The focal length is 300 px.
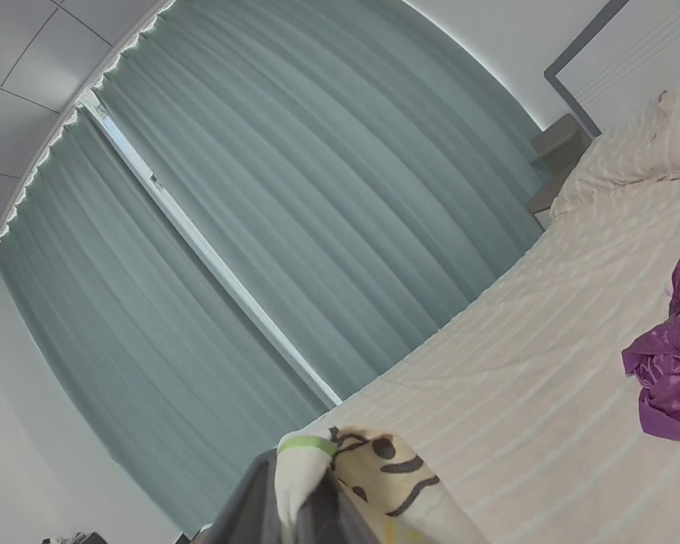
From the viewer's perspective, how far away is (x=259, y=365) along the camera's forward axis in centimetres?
147.8

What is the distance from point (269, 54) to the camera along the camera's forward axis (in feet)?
4.755

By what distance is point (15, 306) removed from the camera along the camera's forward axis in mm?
1524

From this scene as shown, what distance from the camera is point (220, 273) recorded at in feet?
4.755

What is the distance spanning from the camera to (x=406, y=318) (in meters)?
1.468

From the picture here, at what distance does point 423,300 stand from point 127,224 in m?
1.672

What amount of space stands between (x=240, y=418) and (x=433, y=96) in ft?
6.486

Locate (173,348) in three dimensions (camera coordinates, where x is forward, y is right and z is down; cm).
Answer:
(149.5, -91.7, 42.6)

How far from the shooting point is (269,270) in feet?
4.842

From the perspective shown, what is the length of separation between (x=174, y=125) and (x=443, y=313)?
174.5 cm

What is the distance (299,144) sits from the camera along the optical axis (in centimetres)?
146.1

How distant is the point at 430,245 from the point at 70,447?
8.257ft

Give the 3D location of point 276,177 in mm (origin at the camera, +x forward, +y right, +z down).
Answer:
(1466, -302, -472)

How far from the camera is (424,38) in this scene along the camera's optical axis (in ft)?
4.713

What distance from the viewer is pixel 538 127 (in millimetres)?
1423

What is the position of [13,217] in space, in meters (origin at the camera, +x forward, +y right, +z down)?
(1.543, -2.531, -0.506)

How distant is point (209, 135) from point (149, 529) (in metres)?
2.560

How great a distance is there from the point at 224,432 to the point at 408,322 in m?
1.178
